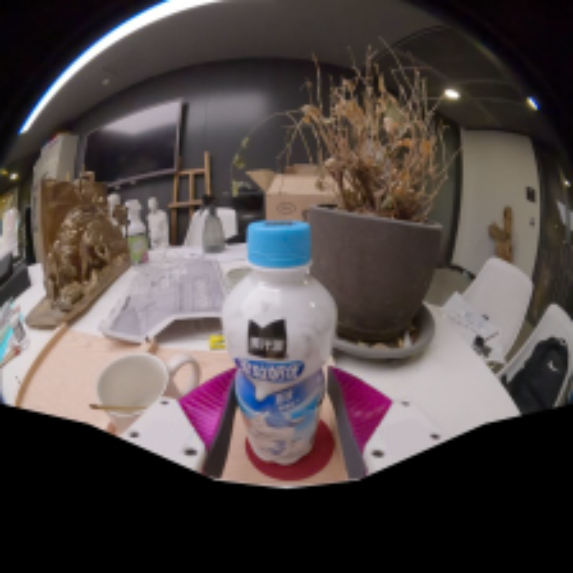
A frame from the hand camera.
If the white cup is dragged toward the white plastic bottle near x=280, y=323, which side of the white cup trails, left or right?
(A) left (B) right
A
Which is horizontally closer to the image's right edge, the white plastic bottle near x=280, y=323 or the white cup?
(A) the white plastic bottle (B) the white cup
A
